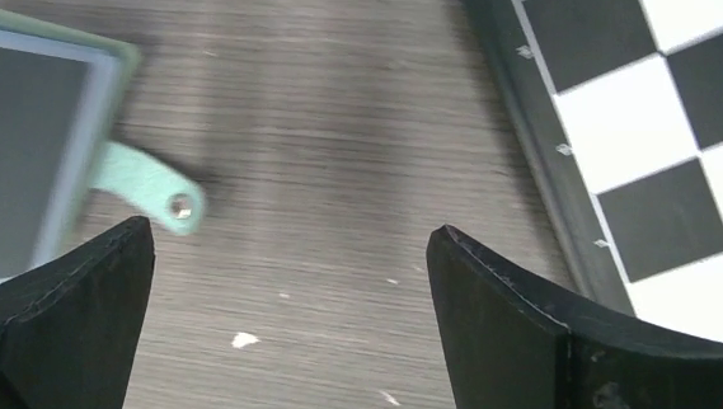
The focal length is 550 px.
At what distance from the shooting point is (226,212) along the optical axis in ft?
0.73

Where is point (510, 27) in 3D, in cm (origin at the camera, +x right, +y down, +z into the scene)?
(4.9, -5.9, 18.6)

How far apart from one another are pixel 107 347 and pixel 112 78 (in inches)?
4.88

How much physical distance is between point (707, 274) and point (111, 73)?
22.4cm

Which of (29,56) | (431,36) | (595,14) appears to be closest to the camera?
(29,56)

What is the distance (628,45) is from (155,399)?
233 millimetres

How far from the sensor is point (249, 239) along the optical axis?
224 millimetres

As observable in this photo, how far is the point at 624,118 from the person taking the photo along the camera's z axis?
0.19m

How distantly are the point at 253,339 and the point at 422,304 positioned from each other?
73 mm

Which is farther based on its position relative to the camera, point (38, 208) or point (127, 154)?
point (127, 154)

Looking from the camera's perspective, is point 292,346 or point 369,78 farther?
point 292,346

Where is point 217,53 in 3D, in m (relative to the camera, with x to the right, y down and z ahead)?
(-0.057, -0.059, 0.209)

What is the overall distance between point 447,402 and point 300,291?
7.6cm

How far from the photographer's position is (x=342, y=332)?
0.23 metres

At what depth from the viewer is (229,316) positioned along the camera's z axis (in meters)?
0.23

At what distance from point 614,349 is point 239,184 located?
0.17 meters

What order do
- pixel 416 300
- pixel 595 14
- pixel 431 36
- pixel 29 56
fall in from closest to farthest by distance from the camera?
pixel 29 56 < pixel 595 14 < pixel 431 36 < pixel 416 300

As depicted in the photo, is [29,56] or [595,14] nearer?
[29,56]

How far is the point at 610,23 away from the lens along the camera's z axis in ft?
0.61

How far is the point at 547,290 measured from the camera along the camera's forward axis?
101 mm

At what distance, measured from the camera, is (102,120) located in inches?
8.12

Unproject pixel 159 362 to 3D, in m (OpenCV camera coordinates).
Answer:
(-0.089, 0.070, 0.237)

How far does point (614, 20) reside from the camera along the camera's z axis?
0.18 m
